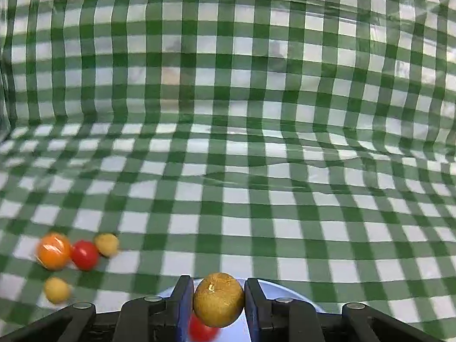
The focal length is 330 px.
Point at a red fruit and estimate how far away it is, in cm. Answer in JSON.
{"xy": [83, 254], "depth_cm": 31.7}
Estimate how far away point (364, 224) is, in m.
0.39
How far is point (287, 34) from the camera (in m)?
0.49
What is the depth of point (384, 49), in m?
0.48
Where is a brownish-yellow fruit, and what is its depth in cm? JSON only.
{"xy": [218, 297], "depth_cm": 12.8}
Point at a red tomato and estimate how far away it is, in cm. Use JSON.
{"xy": [201, 334], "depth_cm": 25.5}
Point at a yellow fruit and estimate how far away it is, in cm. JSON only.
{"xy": [57, 291], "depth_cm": 27.7}
